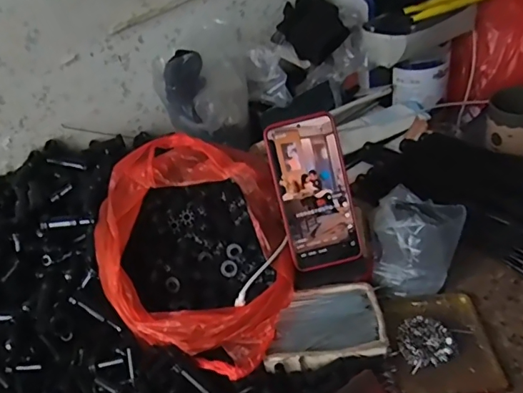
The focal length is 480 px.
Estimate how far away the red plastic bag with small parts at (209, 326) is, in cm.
54.5
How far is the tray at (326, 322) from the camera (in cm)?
51.5
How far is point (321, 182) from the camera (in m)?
0.520
